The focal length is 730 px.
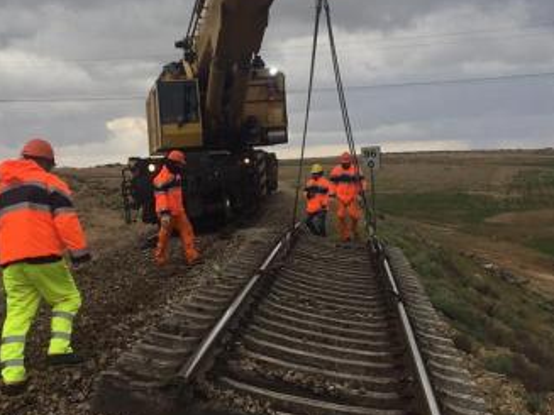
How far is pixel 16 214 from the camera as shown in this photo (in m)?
5.92

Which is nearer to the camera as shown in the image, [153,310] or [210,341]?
[210,341]

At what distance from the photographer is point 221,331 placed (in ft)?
19.6

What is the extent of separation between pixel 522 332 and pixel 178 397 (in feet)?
29.2

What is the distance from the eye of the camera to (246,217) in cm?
1813

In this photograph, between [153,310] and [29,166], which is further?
[153,310]

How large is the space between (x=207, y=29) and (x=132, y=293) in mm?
5764

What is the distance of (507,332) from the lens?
11.2 metres

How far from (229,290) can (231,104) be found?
715cm

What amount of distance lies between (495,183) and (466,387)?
67.7 metres

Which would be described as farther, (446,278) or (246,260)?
(446,278)

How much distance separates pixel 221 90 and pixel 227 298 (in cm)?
731

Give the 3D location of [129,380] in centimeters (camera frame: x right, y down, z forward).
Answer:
(-99, 115, 499)

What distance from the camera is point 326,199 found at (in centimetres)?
1549

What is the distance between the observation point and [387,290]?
882 centimetres

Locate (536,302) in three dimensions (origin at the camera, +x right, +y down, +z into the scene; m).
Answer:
(7.22, 2.61, 21.01)

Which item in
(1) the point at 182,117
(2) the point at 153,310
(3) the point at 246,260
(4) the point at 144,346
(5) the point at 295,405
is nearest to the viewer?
(5) the point at 295,405

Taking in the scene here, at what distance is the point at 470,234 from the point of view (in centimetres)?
3930

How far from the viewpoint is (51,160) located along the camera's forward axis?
6.40 m

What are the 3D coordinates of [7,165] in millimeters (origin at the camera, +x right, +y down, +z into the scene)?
(-2276, -358, 6080)

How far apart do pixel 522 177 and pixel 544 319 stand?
2498 inches

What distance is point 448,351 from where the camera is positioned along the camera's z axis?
7.17 metres

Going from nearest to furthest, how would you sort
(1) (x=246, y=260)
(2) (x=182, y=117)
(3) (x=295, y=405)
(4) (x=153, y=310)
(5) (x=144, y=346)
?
(3) (x=295, y=405)
(5) (x=144, y=346)
(4) (x=153, y=310)
(1) (x=246, y=260)
(2) (x=182, y=117)
